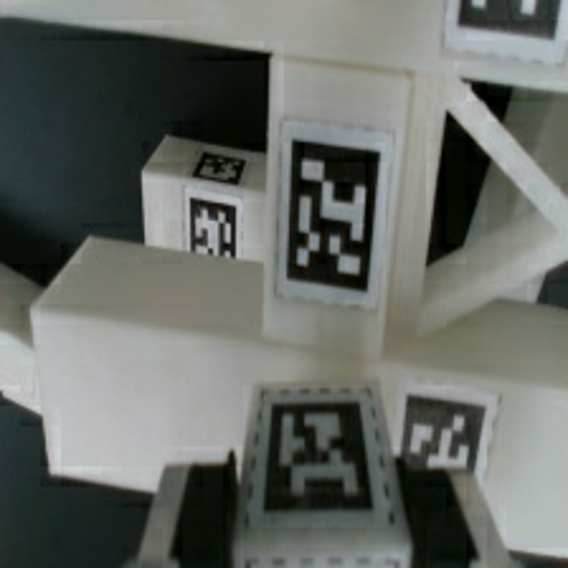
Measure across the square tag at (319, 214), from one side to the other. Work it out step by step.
Actual size ≈ 2.4 cm
Opposite edges: (279, 211), (385, 219)
Size in pixels = √((385 − 279)² + (219 − 211)²) = 106 px
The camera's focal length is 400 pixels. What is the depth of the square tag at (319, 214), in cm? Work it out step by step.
Depth = focal length × actual size ÷ size in pixels = 400 × 2.4 ÷ 106 = 9.1 cm
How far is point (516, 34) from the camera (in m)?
0.080
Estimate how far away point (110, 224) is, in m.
0.209
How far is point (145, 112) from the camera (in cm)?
19.4
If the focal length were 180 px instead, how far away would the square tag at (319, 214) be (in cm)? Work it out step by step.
Depth = focal length × actual size ÷ size in pixels = 180 × 2.4 ÷ 106 = 4.1 cm
